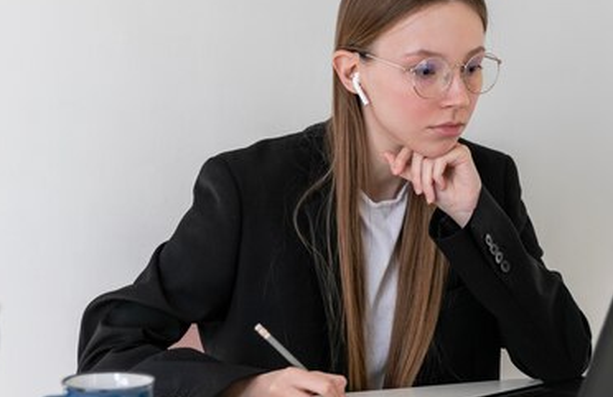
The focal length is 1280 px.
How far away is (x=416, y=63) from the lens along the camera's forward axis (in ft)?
6.54

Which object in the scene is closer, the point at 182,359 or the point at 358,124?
the point at 182,359

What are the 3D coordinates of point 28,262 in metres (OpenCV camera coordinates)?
(-0.49, 0.11, 2.27)

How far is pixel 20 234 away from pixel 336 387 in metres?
0.87

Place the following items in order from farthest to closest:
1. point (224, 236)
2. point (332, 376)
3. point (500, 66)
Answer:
point (500, 66) → point (224, 236) → point (332, 376)

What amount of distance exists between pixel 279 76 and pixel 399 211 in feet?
1.29

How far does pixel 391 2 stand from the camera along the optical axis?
2.03 m

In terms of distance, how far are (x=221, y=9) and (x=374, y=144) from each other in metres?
0.42

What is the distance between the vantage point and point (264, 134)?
2.41 meters

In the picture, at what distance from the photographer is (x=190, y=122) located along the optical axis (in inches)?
92.4

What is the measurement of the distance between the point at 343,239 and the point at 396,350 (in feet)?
0.67

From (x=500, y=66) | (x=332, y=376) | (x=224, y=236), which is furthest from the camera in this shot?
(x=500, y=66)

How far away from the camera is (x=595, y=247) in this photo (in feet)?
8.98

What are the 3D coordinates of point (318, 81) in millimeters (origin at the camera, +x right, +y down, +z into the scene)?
(24, -223, 2433)

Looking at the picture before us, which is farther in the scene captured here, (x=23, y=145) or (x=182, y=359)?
(x=23, y=145)

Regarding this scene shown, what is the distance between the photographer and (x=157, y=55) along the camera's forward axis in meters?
2.30

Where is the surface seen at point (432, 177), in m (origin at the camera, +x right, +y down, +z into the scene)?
(0.19, -0.03, 1.95)

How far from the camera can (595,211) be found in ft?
8.95

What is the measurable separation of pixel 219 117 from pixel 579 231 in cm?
85

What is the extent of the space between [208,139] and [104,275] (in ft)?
1.02

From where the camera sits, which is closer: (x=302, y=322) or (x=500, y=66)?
(x=302, y=322)

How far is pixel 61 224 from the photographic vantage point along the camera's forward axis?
2.28m

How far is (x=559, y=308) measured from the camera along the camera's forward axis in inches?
79.7
